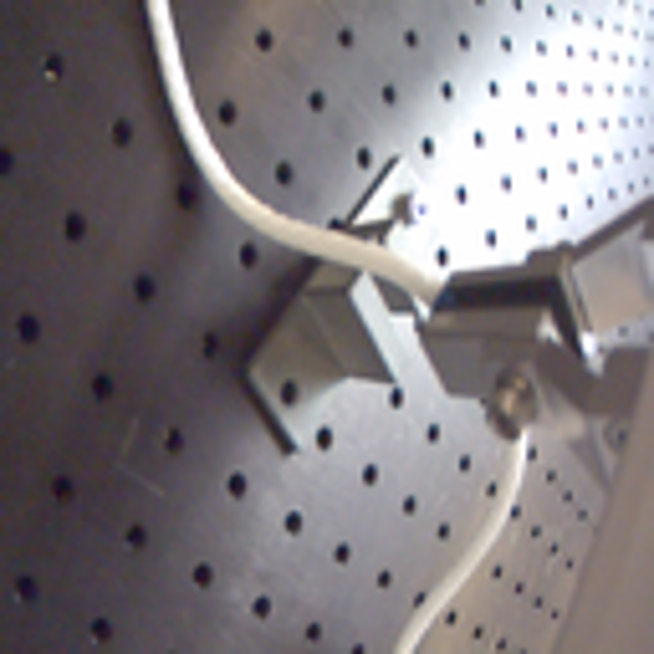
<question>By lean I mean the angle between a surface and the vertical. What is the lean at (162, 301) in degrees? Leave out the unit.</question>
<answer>90</answer>
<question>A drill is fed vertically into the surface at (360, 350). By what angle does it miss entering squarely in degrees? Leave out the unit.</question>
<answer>87</answer>
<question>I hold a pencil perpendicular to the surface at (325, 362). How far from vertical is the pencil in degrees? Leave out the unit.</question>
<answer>2</answer>
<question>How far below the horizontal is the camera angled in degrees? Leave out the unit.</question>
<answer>54</answer>
